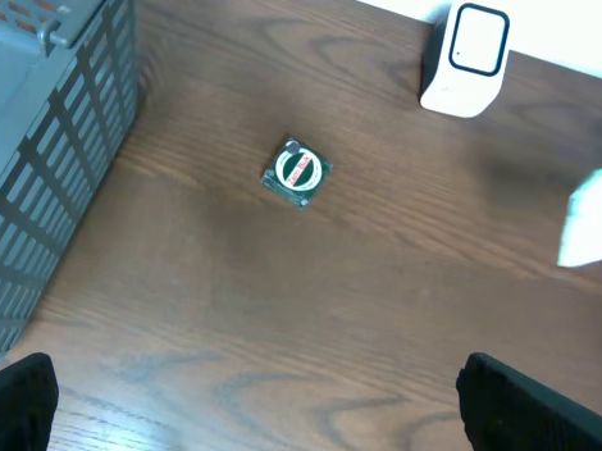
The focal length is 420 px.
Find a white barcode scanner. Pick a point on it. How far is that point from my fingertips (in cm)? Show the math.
Where the fingertips would meet: at (249, 378), depth ≈ 9.5 cm
White barcode scanner: at (469, 45), depth ≈ 51.4 cm
Forward = object depth - fingertip depth = 51.4 - 9.5 = 41.9 cm
Right of the fingertips ≈ 26.9 cm
Down from the fingertips ≈ -26.5 cm
Distance = sqrt(forward^2 + right^2 + down^2) = sqrt(41.9^2 + 26.9^2 + (-26.5)^2) = 56.4 cm
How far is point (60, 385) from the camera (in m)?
0.42
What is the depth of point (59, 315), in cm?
44.0
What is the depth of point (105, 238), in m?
0.47
